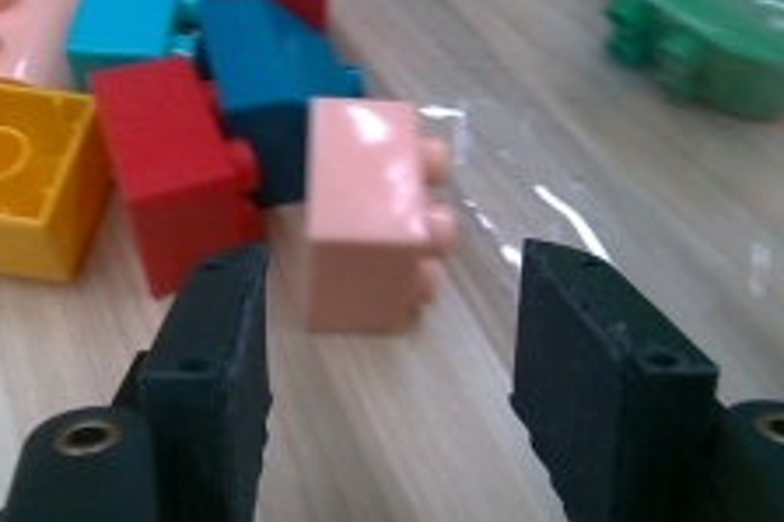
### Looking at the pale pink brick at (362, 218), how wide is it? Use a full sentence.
Side to side, the width of the pale pink brick at (362, 218) is about 24 mm.

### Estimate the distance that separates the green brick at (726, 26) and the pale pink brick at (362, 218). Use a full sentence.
As the crow flies, the green brick at (726, 26) to the pale pink brick at (362, 218) is 96 mm.

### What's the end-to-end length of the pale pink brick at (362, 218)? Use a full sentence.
Tip to tip, the pale pink brick at (362, 218) measures about 42 mm.

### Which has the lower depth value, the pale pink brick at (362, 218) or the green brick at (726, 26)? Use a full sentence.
Of the pale pink brick at (362, 218) and the green brick at (726, 26), the camera is closer to the pale pink brick.

